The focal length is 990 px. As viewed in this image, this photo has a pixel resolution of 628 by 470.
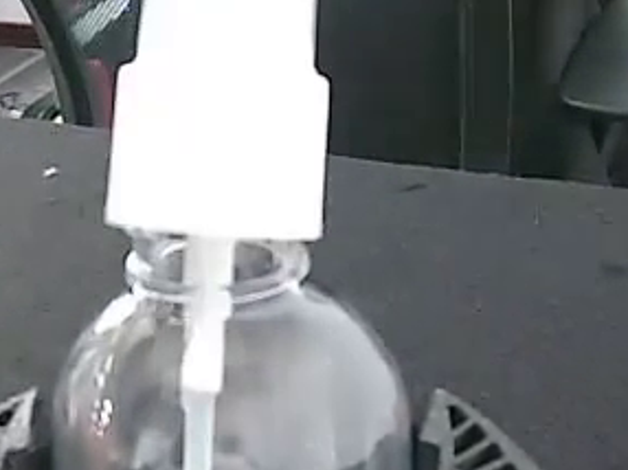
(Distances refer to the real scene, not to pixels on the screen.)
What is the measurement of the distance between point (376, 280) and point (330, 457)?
324 millimetres

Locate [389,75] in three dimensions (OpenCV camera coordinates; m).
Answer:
(0.055, -0.119, 0.765)

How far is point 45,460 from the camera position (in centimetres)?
12.4

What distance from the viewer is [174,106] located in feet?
0.37

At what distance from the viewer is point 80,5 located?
820mm

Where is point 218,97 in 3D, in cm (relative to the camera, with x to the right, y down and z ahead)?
(-1.1, -1.5, 11.1)

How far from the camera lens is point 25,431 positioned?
12.1cm

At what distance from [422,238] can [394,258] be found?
0.02m

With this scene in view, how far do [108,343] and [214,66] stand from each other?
37 mm

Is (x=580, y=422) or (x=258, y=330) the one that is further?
(x=580, y=422)

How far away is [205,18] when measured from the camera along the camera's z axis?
0.365ft

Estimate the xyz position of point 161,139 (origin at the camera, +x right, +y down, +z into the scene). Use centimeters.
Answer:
(-1.7, -1.1, 11.2)

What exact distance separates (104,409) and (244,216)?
3.0 cm

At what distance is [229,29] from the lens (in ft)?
0.36

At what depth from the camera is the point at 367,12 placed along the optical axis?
74.3 cm

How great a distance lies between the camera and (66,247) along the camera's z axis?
48.9 cm

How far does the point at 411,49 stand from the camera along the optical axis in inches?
29.53

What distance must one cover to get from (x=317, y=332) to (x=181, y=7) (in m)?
0.04
